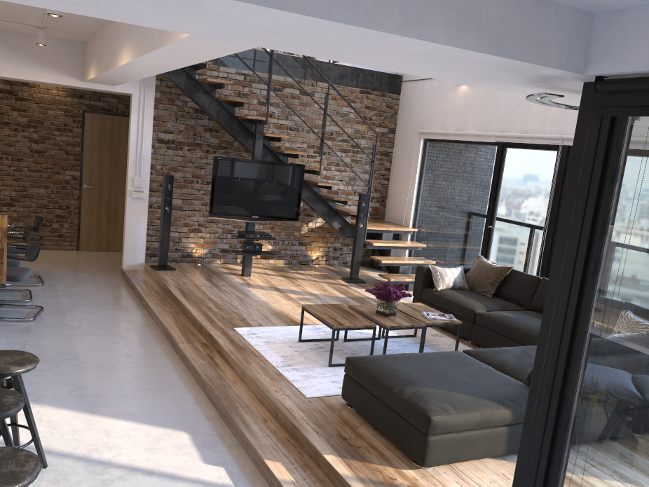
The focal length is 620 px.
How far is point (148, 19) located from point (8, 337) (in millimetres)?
4542

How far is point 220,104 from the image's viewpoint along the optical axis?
7827 mm

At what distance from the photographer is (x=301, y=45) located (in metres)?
2.01

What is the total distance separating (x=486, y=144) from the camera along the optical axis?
310 inches

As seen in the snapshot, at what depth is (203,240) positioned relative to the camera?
857 centimetres

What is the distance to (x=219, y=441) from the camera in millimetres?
4009

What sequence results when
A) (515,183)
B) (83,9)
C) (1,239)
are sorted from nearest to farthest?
(83,9) → (1,239) → (515,183)

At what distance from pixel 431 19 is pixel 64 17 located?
16.7 feet

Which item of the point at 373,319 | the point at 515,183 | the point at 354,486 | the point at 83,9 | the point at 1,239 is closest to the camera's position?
the point at 83,9

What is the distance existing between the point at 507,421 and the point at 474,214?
15.3ft

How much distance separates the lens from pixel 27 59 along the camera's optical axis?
7.23 m

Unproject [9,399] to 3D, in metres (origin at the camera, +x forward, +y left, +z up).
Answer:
(2.88, 1.48, -0.73)

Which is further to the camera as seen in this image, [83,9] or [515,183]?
[515,183]

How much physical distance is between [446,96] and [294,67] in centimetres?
221

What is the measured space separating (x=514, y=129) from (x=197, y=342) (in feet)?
14.5

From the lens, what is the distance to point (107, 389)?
460 centimetres

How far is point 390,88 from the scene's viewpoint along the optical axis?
9.44 m

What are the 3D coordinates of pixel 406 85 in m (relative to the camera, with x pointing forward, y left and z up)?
(9.41, -1.22, 2.36)

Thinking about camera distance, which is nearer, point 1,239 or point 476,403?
point 476,403

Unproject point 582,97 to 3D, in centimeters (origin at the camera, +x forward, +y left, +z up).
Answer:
(215, -88, 50)

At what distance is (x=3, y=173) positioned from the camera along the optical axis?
350 inches

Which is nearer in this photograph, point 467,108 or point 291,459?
point 291,459

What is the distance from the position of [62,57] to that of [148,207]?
2.05 meters
